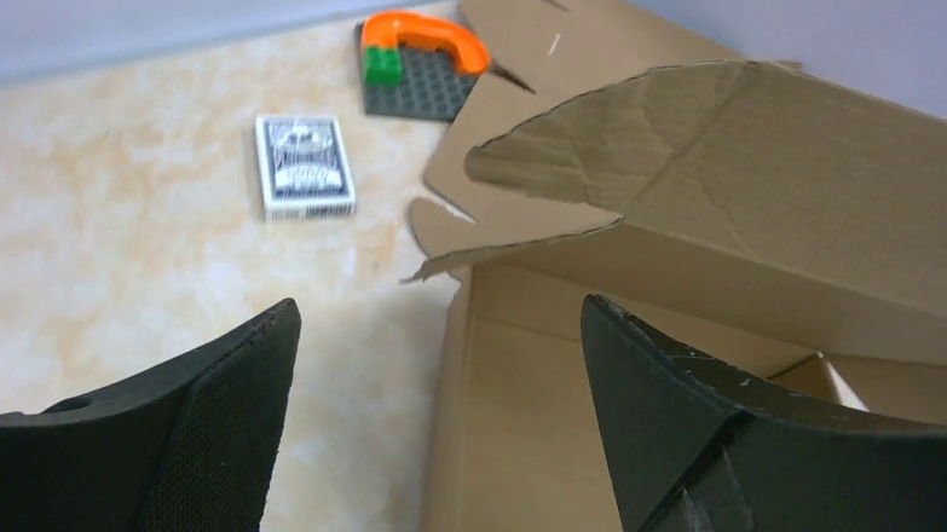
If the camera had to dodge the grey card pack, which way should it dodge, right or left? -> Right
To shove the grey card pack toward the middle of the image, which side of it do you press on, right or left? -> Left
